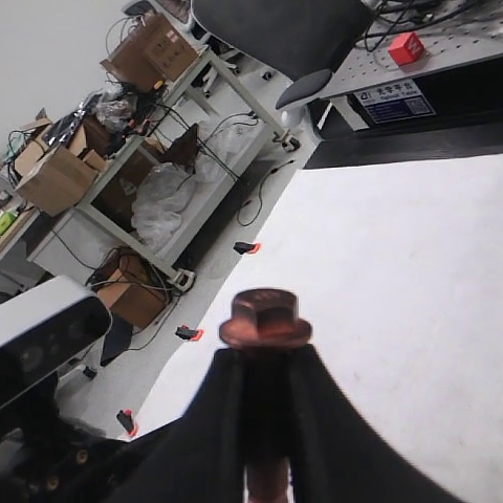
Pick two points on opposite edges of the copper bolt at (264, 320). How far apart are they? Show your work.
True size ≈ 1.3 cm
Opposite edges: (264, 289), (265, 347)
Size in the image = √((265 - 264)² + (347 - 289)²) = 58 px
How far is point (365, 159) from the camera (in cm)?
75.3
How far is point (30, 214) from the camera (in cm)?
251.9
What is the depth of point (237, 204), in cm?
250.9
